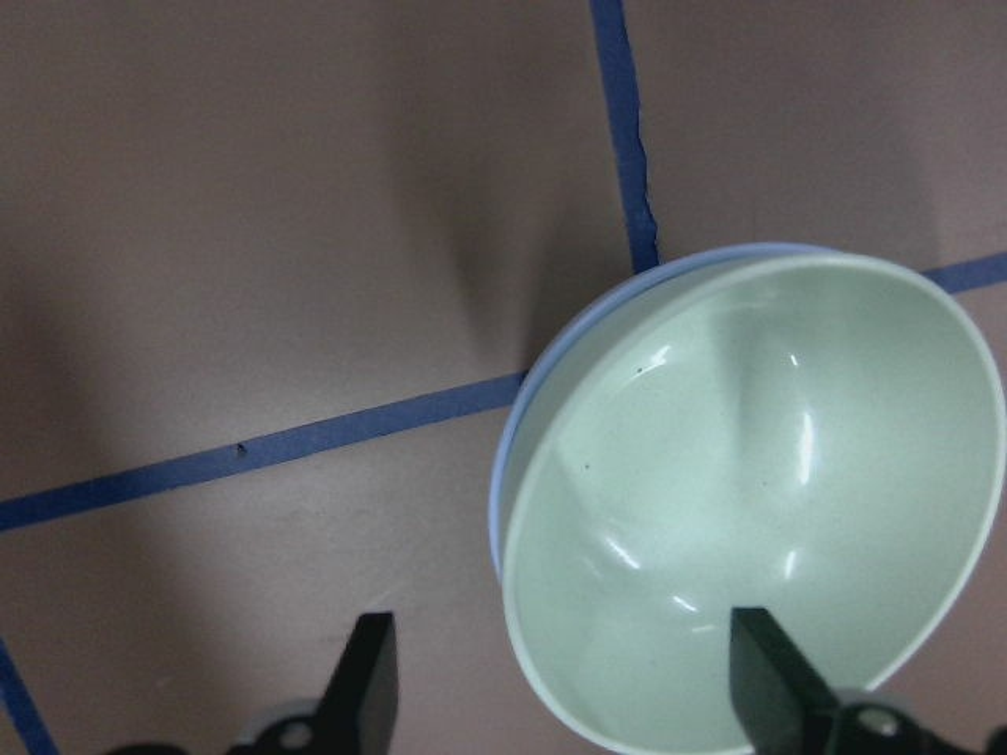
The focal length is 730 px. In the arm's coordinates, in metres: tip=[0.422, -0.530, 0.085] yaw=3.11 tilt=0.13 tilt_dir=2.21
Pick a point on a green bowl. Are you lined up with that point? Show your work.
Green bowl: at (771, 433)
Going straight down, the gripper lands at: (538, 561)
Offset right in the image: about 0.079 m
Offset up in the image: about 0.022 m
Image right, in the arm's axes = (cos(yaw), sin(yaw)) = (cos(3.11), sin(3.11)) = (-1.000, 0.032)
Image up, in the arm's axes = (-sin(yaw), cos(yaw)) = (-0.032, -1.000)
Move = offset right * image right + offset up * image up = 0.079 * (-1.000, 0.032) + 0.022 * (-0.032, -1.000) = (-0.080, -0.019) m
New position = tip + move = (0.422, -0.530) + (-0.080, -0.019) = (0.342, -0.549) m
Distance to move = sqrt((-0.080)^2 + (-0.019)^2) = 0.082 m
Lined up (within 0.02 m)? 0.082 >= 0.02, so no
